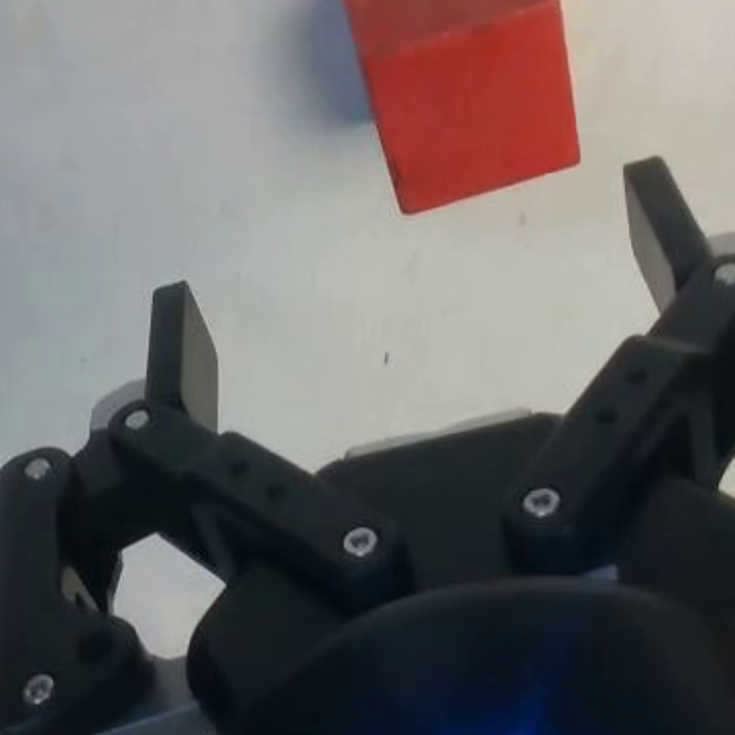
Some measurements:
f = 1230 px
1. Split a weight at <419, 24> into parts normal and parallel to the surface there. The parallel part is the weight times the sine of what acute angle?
88 degrees.
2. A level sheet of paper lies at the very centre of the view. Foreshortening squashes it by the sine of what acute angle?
47 degrees.
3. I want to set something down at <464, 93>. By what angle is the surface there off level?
2 degrees.
